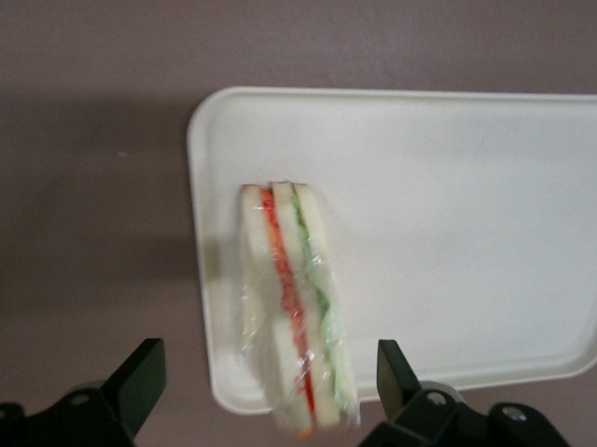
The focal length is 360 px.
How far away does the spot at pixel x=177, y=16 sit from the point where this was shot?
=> Approx. 21.1 centimeters
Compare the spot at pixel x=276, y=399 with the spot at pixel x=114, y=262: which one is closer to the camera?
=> The spot at pixel x=276, y=399
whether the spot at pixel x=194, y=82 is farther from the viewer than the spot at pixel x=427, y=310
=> No
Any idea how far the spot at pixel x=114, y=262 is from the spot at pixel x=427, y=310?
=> Approx. 25.9 centimeters
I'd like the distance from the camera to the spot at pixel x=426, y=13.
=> Approx. 23.1 centimeters
